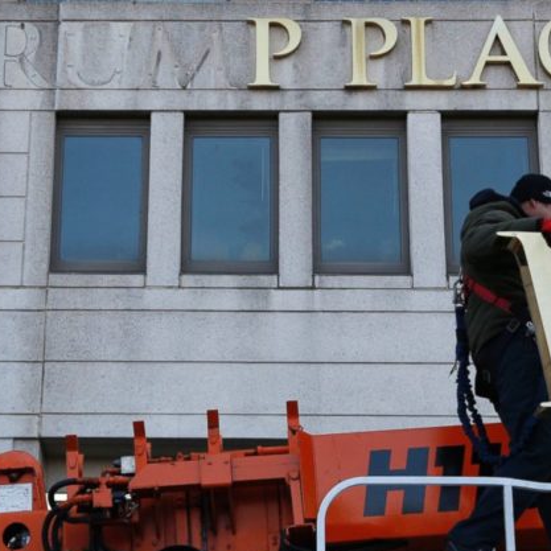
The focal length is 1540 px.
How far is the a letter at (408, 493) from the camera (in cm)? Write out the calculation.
Opposite edges: (383, 449), (383, 516)
Physical size ≈ 29.1 cm
Size in pixels = 516 - 449 = 67 px
Depth = focal length · physical size / size in pixels = 1540 · 29.1 / 67 = 668.9 cm
